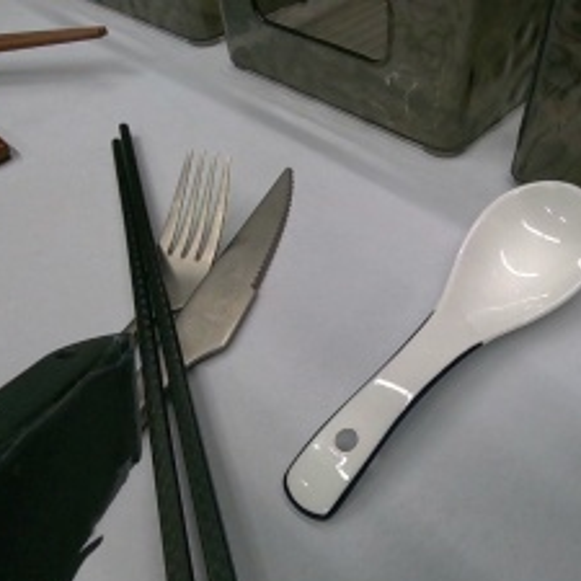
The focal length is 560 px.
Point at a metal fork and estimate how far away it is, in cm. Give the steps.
Pixel: (187, 241)
Edge pixels: (165, 227), (219, 237)
Apparent span = sqrt((219 - 165)**2 + (237 - 227)**2) = 55 px
Real span ~ 2.1 cm
Distance = focal length * real span / apparent span = 560 * 2.1 / 55 = 21.4 cm
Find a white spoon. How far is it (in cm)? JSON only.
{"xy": [533, 249], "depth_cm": 18.2}
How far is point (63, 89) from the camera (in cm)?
29.8
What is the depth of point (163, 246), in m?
0.205
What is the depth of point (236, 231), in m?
0.216
